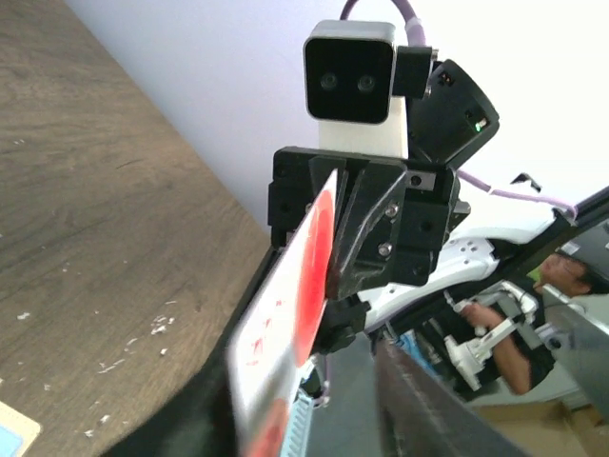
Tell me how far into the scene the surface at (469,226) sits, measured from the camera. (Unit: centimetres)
38.8 cm
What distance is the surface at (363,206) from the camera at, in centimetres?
16.2 cm
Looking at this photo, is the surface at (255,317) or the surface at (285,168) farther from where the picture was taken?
The surface at (285,168)
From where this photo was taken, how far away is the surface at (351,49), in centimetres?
16.9 cm
